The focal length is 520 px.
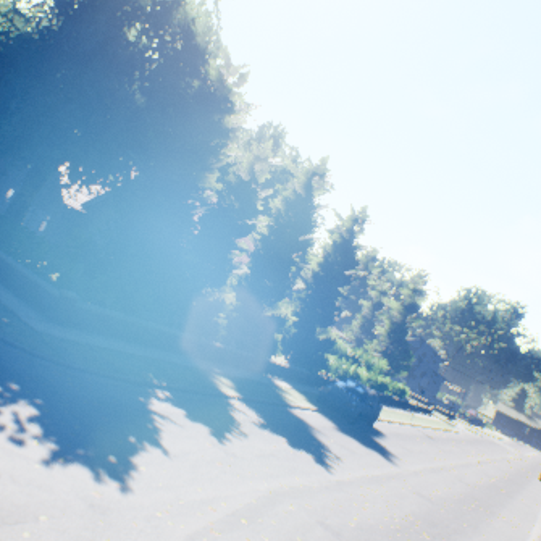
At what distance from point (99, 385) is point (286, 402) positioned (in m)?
10.4

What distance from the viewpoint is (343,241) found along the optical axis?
30244 mm

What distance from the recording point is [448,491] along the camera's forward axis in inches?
775

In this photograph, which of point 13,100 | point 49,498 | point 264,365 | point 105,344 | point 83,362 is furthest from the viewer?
point 264,365

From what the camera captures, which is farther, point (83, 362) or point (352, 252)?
point (352, 252)

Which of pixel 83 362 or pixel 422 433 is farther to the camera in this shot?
pixel 422 433

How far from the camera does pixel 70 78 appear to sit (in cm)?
1763

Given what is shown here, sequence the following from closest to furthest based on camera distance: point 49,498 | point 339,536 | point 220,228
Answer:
point 49,498
point 339,536
point 220,228

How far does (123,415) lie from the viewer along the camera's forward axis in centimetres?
1033

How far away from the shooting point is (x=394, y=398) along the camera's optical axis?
4454 cm

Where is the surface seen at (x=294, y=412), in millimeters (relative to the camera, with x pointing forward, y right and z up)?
(20062, 867, -5221)

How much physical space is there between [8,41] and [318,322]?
21.5m

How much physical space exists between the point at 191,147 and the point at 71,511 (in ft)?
44.9

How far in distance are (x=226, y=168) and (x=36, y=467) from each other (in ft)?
65.6

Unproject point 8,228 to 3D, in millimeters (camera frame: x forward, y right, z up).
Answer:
(17752, -9217, 1522)

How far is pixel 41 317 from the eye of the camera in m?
14.4

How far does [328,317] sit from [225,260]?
35.5ft

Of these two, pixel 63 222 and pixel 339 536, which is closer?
pixel 339 536

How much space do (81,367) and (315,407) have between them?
13.3m

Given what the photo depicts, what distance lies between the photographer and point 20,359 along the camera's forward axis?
10474 millimetres

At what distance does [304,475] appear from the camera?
12.6 metres

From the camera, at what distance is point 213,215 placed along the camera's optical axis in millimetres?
20968

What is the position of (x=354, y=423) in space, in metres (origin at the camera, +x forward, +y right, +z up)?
(24.15, 3.71, -6.74)
